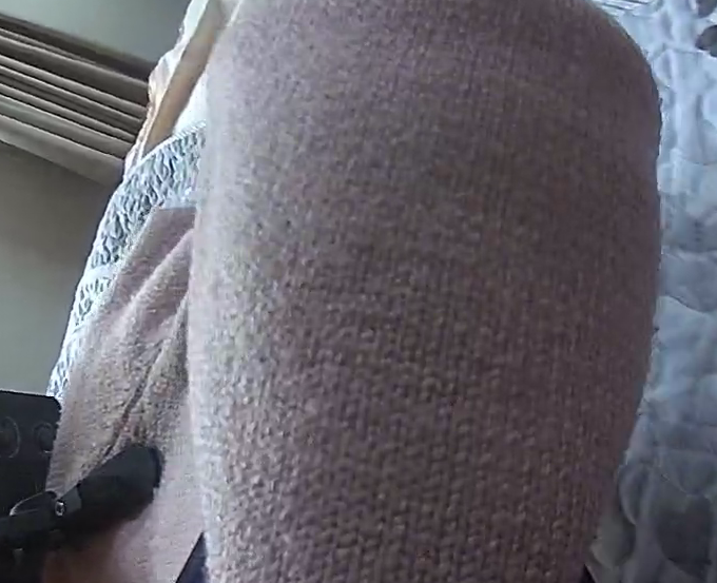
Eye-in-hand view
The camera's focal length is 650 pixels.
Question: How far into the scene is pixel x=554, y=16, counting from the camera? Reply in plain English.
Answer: About 4.3 inches.

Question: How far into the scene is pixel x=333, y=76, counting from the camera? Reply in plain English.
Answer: About 4.3 inches.

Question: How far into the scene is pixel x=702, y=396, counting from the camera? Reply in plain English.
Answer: About 7.3 inches.

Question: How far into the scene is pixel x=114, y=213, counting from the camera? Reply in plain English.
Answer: About 35.6 inches.

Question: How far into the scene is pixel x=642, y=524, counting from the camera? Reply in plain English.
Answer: About 7.4 inches.

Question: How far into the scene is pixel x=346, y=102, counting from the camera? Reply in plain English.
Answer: About 4.2 inches.

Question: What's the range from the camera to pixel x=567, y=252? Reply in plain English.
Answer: 4.0 inches from the camera.

